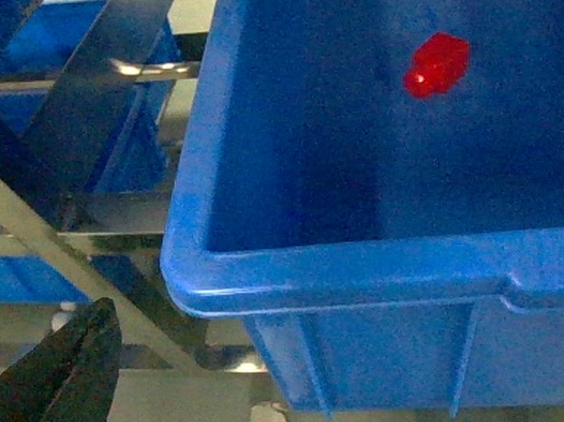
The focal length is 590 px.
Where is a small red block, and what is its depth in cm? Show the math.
Position in the image: (435, 65)
Opposite edges: (409, 94), (464, 39)
Size in pixels = √((464 − 409)² + (94 − 39)²) = 78 px
Physical size ≈ 6.7 cm
Depth = focal length × physical size / size in pixels = 590 × 6.7 / 78 = 50.7 cm
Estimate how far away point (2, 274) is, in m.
0.853
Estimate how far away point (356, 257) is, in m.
0.200
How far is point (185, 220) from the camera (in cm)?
22.2
